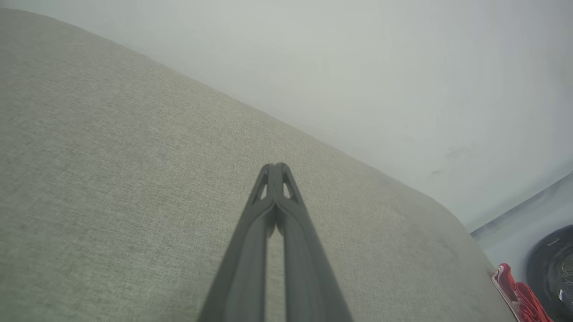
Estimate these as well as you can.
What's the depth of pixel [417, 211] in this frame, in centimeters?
About 45.5 cm
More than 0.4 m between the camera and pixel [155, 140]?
No
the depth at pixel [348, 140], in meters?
About 0.722 m
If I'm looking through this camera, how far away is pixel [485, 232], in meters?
About 1.032 m
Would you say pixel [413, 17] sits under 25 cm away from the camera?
No
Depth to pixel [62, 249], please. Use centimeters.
About 13.3 cm
